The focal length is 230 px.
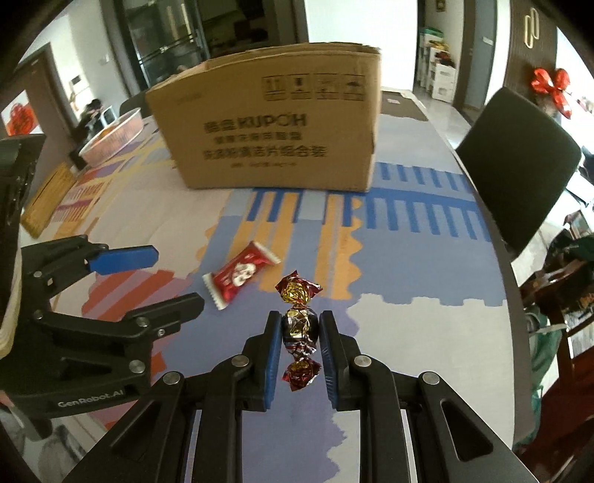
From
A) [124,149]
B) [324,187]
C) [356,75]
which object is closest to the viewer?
[356,75]

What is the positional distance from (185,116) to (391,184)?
0.24 metres

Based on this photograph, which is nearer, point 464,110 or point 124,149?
point 124,149

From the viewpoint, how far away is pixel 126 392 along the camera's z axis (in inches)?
2.44

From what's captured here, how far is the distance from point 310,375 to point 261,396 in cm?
4.7

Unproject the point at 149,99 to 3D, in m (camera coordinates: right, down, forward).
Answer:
(-0.157, -0.163, 0.156)

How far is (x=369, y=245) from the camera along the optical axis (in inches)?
7.98

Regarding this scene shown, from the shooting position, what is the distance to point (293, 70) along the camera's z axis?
133 millimetres

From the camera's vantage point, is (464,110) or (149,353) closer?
(149,353)

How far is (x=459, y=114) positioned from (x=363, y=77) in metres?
3.31

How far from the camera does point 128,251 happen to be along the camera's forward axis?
132 mm

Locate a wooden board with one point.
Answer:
[46, 200]

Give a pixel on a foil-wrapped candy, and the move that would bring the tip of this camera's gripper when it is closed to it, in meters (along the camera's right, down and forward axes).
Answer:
[299, 323], offset (-0.002, -0.004, -0.023)

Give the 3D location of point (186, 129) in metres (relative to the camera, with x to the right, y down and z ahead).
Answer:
(-0.120, -0.132, 0.192)

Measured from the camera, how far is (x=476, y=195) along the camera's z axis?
0.23 metres

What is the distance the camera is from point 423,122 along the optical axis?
34.4cm

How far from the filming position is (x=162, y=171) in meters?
0.33

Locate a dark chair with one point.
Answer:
(520, 163)

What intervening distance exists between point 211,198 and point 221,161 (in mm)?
55

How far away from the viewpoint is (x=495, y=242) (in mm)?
186

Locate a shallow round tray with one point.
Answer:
(111, 137)
